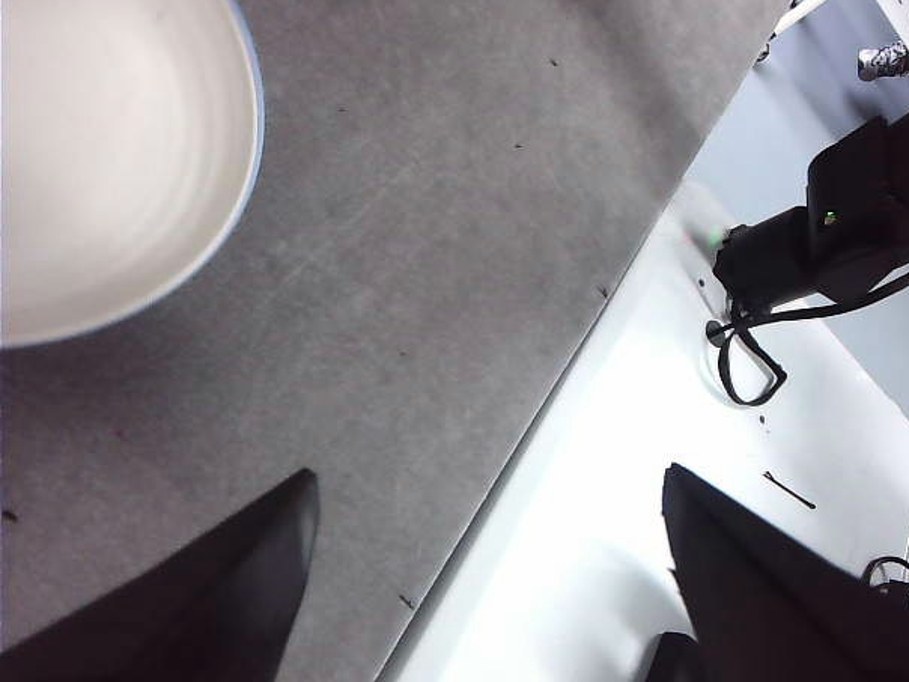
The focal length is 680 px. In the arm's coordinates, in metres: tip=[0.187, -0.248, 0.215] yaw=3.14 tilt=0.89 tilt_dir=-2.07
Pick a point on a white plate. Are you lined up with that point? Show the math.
White plate: pixel (106, 140)
Where the gripper would land, going straight down: (251, 555)
Gap right in the picture ~ -0.083 m
Gap up in the picture ~ 0.153 m
Picture right, in the arm's axes = (cos(yaw), sin(yaw)) = (cos(3.14), sin(3.14)) = (-1.000, 0.002)
Picture up, in the arm's axes = (-sin(yaw), cos(yaw)) = (-0.002, -1.000)
Move = gap right * picture right + gap up * picture up = -0.083 * (-1.000, 0.002) + 0.153 * (-0.002, -1.000) = (0.083, -0.153) m
New position = tip + move = (0.187, -0.248) + (0.083, -0.153) = (0.270, -0.401) m
Length of the move = sqrt(0.083**2 + (-0.153)**2) = 0.174 m
Lined up (within 0.02 m)? 0.174 >= 0.02, so no
